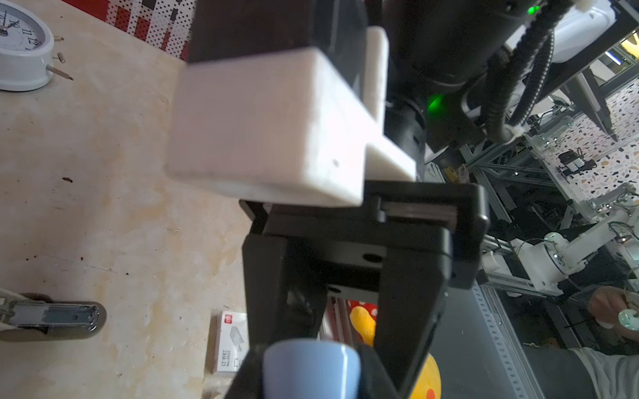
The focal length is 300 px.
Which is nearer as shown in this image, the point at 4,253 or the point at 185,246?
the point at 4,253

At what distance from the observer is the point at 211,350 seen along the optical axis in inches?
12.31

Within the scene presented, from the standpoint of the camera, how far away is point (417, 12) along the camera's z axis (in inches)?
5.03

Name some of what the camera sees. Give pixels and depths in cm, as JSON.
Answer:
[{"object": "grey-beige stapler", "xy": [26, 315], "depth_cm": 22.2}]

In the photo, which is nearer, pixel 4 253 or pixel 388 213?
pixel 388 213

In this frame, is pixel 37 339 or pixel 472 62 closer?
pixel 472 62

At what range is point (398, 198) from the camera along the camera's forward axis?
0.118 metres

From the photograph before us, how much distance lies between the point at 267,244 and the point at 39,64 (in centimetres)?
37.2

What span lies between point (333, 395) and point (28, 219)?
335 millimetres

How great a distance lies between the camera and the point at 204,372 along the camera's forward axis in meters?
0.298

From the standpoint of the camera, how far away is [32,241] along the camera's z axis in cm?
26.4

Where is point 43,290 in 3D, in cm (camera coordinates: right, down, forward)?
(-23.5, 7.2, 25.3)

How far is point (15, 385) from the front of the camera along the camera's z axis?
0.718 feet

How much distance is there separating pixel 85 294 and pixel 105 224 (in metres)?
0.068

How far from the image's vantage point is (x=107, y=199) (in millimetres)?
320

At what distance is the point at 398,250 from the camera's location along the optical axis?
10.6 cm

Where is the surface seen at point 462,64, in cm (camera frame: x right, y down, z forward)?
(6.3, -5.6, 13.4)

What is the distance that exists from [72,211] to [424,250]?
0.339m
